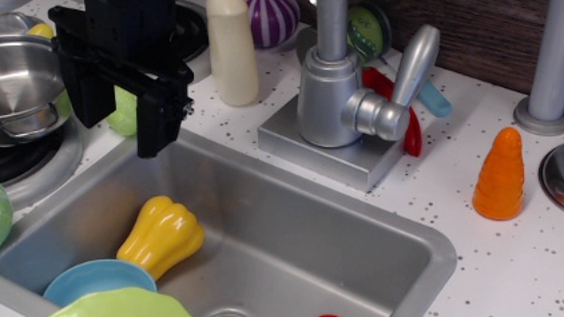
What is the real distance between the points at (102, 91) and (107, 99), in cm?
0.9
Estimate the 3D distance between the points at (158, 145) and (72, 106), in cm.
6.1
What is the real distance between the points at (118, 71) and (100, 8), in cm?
4.5
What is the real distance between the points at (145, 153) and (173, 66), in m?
0.063
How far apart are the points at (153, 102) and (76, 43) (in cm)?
6.7
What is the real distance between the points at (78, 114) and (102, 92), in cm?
2.1
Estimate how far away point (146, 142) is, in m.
0.489
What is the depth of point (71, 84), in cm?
49.5
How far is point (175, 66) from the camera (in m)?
0.461
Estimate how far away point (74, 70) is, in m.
0.485
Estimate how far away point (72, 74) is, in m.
0.487
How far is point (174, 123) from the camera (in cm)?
50.1
